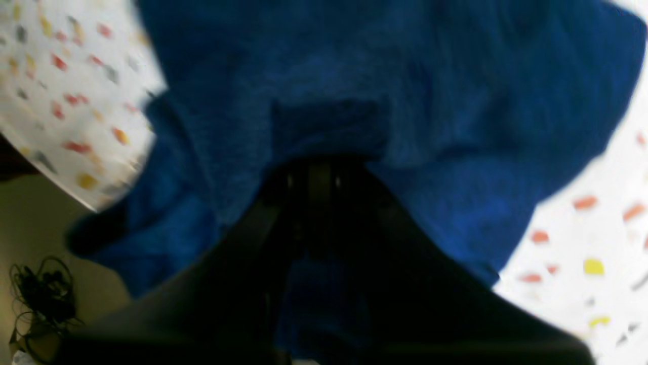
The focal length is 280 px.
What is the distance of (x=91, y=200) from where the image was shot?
0.21 metres

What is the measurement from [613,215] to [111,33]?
302 mm

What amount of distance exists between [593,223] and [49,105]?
14.09 inches

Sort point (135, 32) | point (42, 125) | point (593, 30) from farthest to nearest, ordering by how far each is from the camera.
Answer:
point (42, 125) → point (135, 32) → point (593, 30)

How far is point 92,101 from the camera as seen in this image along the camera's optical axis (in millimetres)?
198

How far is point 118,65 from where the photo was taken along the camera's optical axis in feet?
0.60

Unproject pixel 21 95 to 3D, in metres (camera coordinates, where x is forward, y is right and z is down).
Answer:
(0.214, -0.239, -0.069)

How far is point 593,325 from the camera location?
144 millimetres

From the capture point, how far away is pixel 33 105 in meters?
0.21

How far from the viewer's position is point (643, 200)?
0.408ft

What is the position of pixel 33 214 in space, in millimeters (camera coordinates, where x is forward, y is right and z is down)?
(1420, -1515, 163)

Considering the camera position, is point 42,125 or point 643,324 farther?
point 42,125

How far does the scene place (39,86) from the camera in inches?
8.18

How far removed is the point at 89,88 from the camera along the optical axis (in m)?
0.20

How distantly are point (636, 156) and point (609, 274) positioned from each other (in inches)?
2.35

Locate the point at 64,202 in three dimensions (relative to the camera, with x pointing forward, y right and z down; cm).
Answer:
(133.0, -125.9, 9.6)

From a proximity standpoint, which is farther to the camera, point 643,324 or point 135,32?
point 135,32

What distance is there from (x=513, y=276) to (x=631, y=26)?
4.69 inches

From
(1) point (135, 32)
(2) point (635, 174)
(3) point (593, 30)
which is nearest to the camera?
(3) point (593, 30)

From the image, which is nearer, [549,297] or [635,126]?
[635,126]

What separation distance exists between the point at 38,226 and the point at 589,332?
6.872 ft

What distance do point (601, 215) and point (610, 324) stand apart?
6.2cm

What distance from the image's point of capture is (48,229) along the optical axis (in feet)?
4.65
